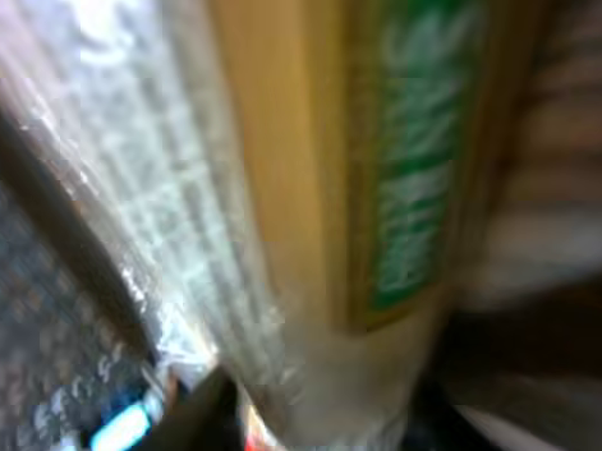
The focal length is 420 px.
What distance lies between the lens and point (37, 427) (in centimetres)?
43.8

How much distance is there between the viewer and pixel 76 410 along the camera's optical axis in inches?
18.51

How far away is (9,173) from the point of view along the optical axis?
1.378 ft

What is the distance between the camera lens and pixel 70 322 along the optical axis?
0.464 metres

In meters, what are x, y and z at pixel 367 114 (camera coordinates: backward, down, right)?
(-0.057, -0.015, 0.009)

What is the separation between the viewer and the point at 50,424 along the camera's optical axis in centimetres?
44.7

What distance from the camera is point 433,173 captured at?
6.0cm

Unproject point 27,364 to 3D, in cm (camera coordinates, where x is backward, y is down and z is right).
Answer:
(-43.3, 14.2, -27.8)

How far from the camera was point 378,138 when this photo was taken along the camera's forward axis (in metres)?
0.058

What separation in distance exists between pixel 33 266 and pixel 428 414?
471 mm

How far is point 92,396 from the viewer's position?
483 mm

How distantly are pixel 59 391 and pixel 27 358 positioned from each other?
0.052 m

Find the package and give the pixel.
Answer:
(299, 188)

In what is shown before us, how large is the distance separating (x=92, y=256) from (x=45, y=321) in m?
0.080

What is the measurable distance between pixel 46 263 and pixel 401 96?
19.09 inches
